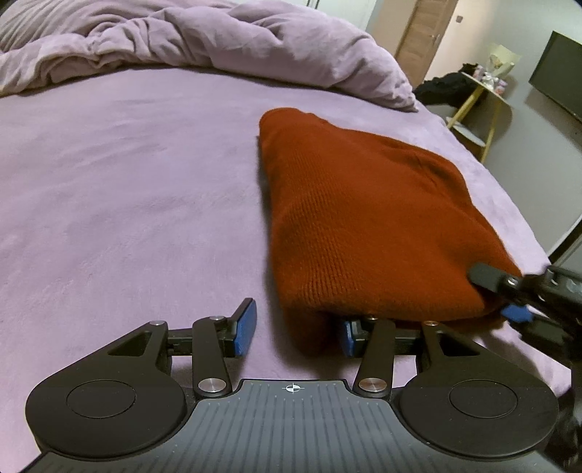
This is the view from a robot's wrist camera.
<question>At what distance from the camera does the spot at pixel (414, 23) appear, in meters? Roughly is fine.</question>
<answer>The depth of the spot at pixel (414, 23) is 2.44m.</answer>
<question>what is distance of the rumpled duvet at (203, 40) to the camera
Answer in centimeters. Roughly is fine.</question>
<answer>The rumpled duvet at (203, 40) is at a depth of 41cm.</answer>
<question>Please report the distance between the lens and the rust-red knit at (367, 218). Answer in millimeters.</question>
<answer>Looking through the camera, the rust-red knit at (367, 218) is about 150mm away.</answer>
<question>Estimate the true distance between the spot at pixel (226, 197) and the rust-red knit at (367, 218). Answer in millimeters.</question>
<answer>Measured point to point, the spot at pixel (226, 197) and the rust-red knit at (367, 218) are 123mm apart.</answer>
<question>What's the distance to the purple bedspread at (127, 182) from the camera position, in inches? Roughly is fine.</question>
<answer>Seen from the camera, the purple bedspread at (127, 182) lies at a depth of 8in.</answer>
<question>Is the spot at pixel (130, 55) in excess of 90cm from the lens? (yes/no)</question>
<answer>No.</answer>
